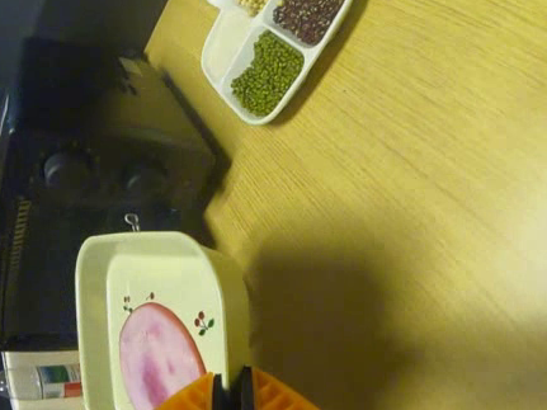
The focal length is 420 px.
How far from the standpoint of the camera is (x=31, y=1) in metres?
0.396

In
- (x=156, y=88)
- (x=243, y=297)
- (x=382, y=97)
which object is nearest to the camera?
(x=243, y=297)

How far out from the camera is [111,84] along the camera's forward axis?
35.4cm

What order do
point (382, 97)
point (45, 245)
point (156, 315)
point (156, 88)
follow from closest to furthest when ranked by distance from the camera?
point (156, 315)
point (382, 97)
point (45, 245)
point (156, 88)

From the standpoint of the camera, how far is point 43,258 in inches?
12.89

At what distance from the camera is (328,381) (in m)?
0.253

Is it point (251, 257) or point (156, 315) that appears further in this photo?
point (251, 257)

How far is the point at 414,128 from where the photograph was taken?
0.220 m

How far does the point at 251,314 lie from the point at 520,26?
0.303 meters

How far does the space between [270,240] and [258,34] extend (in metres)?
0.194

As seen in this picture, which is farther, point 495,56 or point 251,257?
point 251,257

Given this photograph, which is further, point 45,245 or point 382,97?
point 45,245

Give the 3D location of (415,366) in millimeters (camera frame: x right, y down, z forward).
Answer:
(84, 103, 205)

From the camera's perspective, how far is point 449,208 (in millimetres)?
201

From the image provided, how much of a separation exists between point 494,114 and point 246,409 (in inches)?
7.34

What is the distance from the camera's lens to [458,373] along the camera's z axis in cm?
18.3

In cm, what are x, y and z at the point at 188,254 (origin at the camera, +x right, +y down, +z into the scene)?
(-3.4, 2.3, 15.8)

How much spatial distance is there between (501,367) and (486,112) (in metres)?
0.146

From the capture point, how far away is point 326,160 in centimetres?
27.1

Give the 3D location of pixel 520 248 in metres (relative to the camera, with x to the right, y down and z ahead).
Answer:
(0.120, 0.023, 0.168)

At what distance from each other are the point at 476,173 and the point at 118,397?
24.6 centimetres

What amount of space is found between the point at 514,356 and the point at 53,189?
1.078ft

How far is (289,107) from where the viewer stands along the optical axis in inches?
11.95
